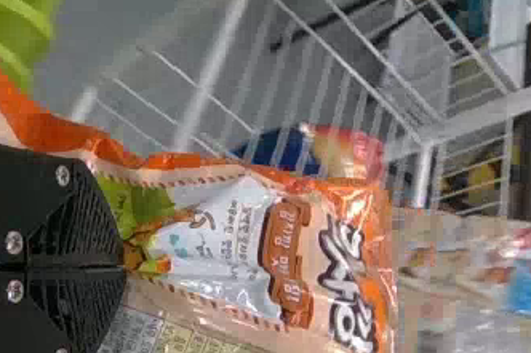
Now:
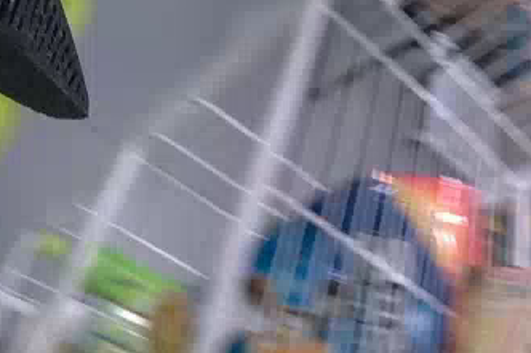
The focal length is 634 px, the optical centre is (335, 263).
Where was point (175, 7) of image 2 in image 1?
out of view
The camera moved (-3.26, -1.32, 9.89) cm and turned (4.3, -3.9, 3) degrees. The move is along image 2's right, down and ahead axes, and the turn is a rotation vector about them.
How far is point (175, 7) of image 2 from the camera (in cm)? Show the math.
In image 1: out of view, so can't triangulate
Depth by eye ≈ 167.9 cm
